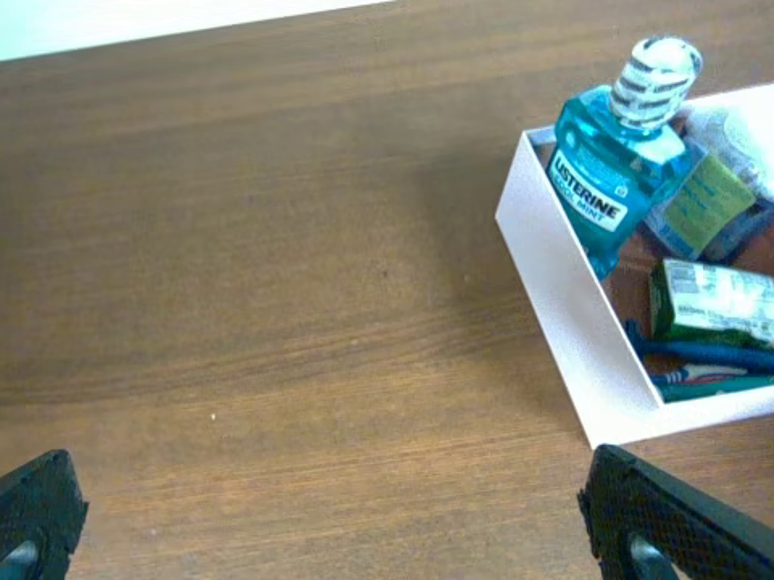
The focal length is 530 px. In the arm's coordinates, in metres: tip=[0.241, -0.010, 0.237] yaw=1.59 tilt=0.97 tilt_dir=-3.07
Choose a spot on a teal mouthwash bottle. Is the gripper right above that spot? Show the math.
Teal mouthwash bottle: at (620, 160)
Going straight down, the gripper lands at: (365, 552)
Error right in the image ≈ 0.145 m
Error up in the image ≈ 0.185 m
Image right, in the arm's axes = (cos(yaw), sin(yaw)) = (cos(1.59), sin(1.59)) = (-0.019, 1.000)
Image up, in the arm's axes = (-sin(yaw), cos(yaw)) = (-1.000, -0.019)
Move = error right × image right + error up × image up = 0.145 × (-0.019, 1.000) + 0.185 × (-1.000, -0.019) = (-0.188, 0.141) m
Target = tip + move = (0.241, -0.010) + (-0.188, 0.141) = (0.053, 0.131) m
Distance to move = √((-0.188)² + 0.141²) = 0.235 m
Lined up (within 0.02 m)? 0.235 ≥ 0.02, so no
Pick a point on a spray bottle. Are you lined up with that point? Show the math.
Spray bottle: at (757, 176)
Going straight down, the gripper lands at: (365, 552)
Error right in the image ≈ 0.234 m
Error up in the image ≈ 0.192 m
Image right, in the arm's axes = (cos(yaw), sin(yaw)) = (cos(1.59), sin(1.59)) = (-0.019, 1.000)
Image up, in the arm's axes = (-sin(yaw), cos(yaw)) = (-1.000, -0.019)
Move = error right × image right + error up × image up = 0.234 × (-0.019, 1.000) + 0.192 × (-1.000, -0.019) = (-0.196, 0.230) m
Target = tip + move = (0.241, -0.010) + (-0.196, 0.230) = (0.045, 0.220) m
Distance to move = √((-0.196)² + 0.230²) = 0.302 m
Lined up (within 0.02 m)? 0.302 ≥ 0.02, so no
